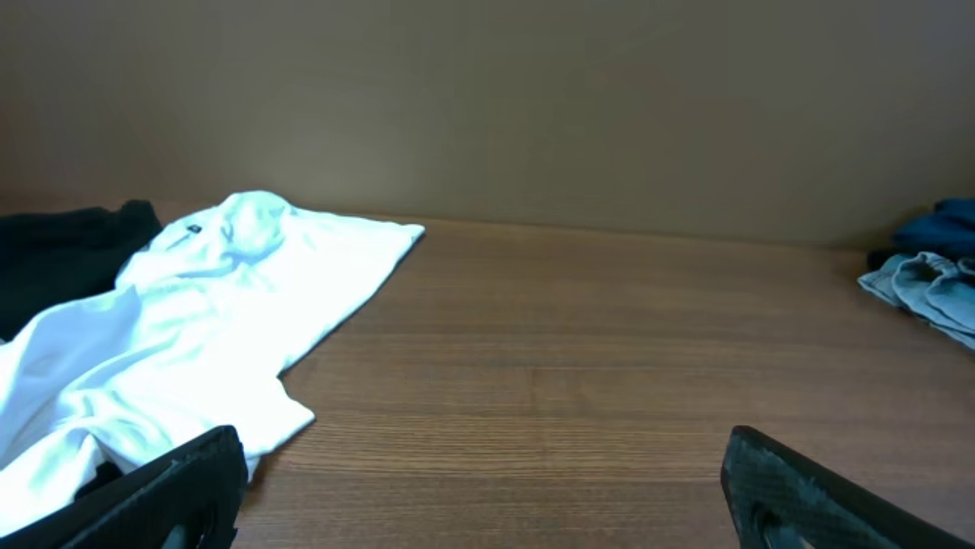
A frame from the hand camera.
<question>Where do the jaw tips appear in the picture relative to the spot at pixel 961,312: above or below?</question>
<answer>below</answer>
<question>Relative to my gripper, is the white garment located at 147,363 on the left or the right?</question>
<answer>left</answer>
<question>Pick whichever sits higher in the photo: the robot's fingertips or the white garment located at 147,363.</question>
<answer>the white garment located at 147,363</answer>
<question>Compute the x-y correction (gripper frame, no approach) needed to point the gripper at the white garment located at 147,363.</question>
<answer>left: 23 centimeters; down: 13 centimeters</answer>
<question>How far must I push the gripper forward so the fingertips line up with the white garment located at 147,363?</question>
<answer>20 centimeters</answer>
